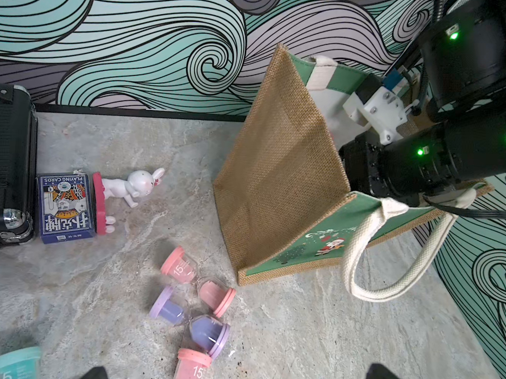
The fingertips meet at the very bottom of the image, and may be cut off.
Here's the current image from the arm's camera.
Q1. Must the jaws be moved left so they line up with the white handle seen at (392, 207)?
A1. No.

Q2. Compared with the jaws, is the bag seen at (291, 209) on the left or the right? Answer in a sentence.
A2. To reach the bag seen at (291, 209), the hand has to go right.

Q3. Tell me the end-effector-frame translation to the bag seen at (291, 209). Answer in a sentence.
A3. It's 0.061 m right, 0.023 m down and 0.198 m forward in the gripper's frame.

